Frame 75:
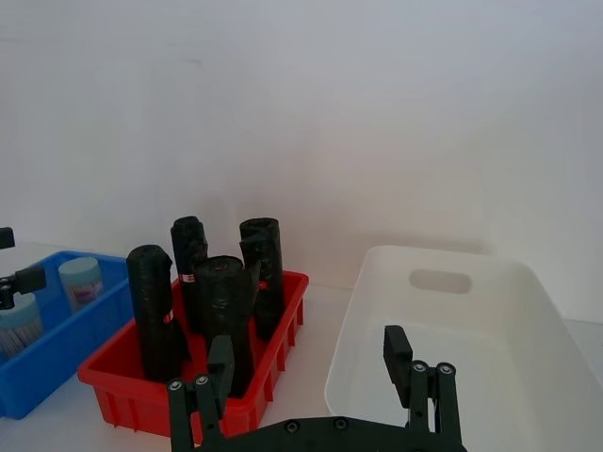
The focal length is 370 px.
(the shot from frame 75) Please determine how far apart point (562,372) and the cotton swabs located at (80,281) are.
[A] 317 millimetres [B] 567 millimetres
[B]

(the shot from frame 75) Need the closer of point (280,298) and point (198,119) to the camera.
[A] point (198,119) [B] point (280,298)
[B]

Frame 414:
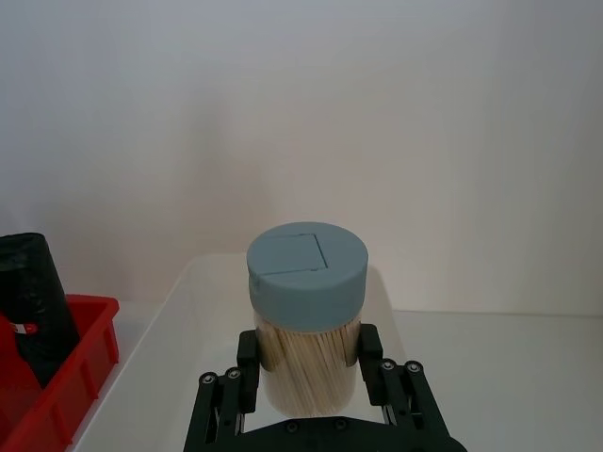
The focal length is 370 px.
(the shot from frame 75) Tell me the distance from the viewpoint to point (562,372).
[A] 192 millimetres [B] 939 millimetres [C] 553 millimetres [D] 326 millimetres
[D]

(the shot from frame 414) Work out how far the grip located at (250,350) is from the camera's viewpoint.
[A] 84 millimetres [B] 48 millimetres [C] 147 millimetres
[C]

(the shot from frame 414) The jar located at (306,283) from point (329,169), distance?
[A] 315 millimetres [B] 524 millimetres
[A]

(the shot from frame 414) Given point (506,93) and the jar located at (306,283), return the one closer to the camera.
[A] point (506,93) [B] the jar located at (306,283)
[B]

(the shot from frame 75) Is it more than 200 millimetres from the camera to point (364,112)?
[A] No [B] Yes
[B]

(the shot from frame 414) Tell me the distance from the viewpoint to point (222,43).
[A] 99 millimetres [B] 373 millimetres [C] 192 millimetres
[B]

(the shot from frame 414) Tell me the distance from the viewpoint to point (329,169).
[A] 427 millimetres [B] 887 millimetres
[A]

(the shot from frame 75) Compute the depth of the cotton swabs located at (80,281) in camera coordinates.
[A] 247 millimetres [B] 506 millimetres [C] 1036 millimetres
[B]

